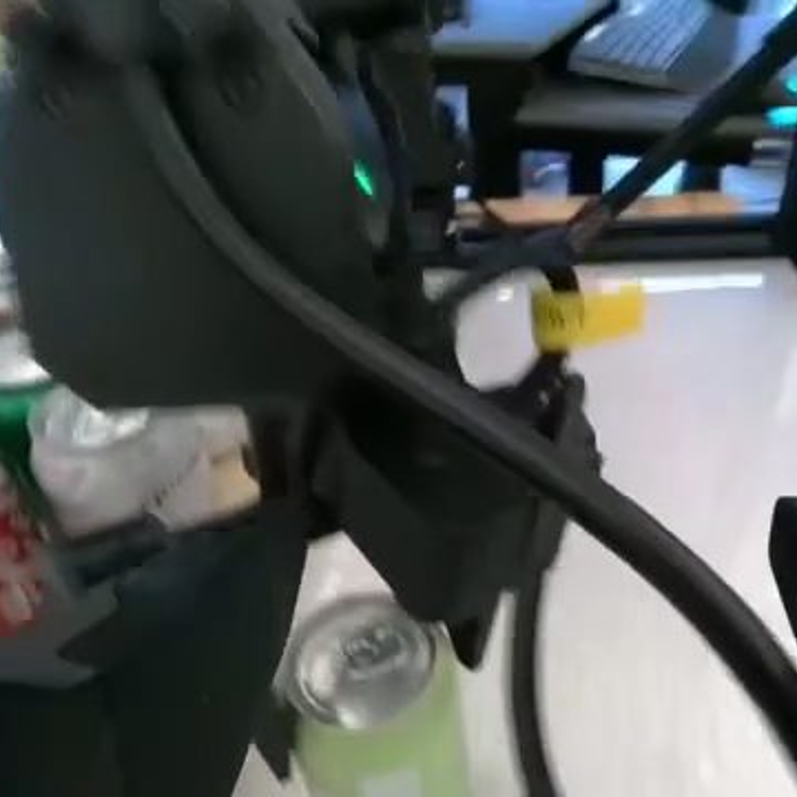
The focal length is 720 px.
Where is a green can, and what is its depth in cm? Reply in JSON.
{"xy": [370, 665], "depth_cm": 24.2}
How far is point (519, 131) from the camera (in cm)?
97.2
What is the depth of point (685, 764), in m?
0.325
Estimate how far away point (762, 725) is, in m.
0.338
